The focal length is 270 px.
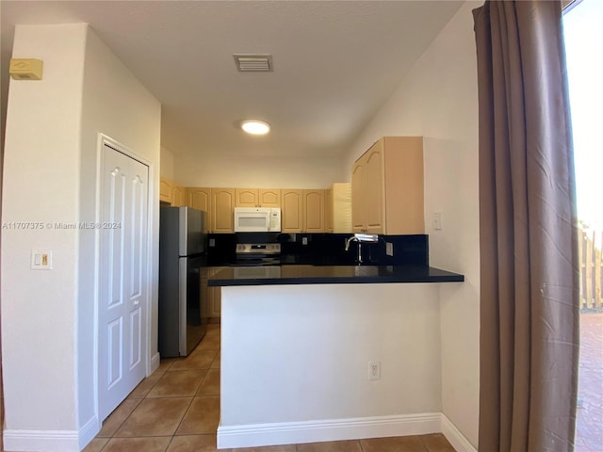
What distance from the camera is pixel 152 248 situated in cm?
238

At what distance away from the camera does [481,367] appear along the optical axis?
44.6 inches

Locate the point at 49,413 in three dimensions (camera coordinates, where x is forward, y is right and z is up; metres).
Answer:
(1.51, -1.43, -1.07)

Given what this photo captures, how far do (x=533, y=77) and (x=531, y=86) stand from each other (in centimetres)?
3

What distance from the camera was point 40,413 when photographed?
4.98 feet

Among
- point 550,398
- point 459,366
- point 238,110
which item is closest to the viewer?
point 550,398

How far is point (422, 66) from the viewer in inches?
72.6

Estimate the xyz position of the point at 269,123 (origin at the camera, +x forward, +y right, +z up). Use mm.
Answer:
(2969, -352, 1140)

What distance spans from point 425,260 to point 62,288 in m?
2.23

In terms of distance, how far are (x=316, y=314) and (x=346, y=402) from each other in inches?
22.3

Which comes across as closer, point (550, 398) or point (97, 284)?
point (550, 398)

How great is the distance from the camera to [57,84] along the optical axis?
5.08 ft

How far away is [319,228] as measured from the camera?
415 cm

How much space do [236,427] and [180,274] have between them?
5.22 ft

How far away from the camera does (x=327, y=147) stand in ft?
12.6

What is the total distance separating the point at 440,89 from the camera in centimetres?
166

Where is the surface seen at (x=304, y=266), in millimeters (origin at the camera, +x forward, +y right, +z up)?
(2018, 25, -311)

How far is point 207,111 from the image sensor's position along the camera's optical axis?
8.72 ft

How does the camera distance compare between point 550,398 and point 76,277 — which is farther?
point 76,277

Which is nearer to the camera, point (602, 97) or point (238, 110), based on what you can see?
point (602, 97)

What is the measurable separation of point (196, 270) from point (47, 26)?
7.24 feet

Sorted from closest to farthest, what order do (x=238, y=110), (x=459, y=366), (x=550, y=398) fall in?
(x=550, y=398)
(x=459, y=366)
(x=238, y=110)

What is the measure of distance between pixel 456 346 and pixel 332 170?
3.31 m
